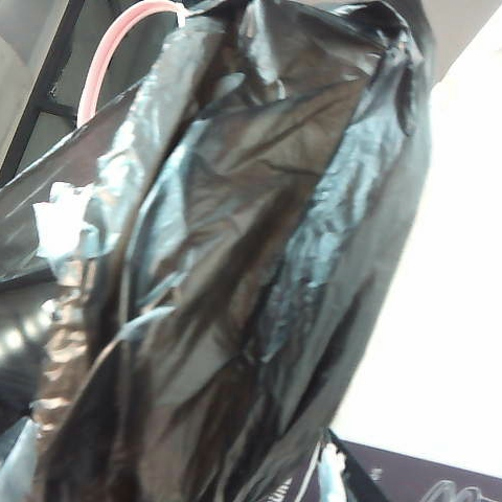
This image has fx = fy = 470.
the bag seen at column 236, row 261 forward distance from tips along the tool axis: 0.041 metres
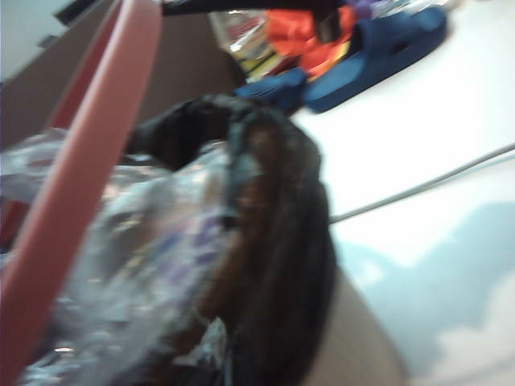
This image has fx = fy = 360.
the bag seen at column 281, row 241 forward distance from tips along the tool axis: 0.055 metres
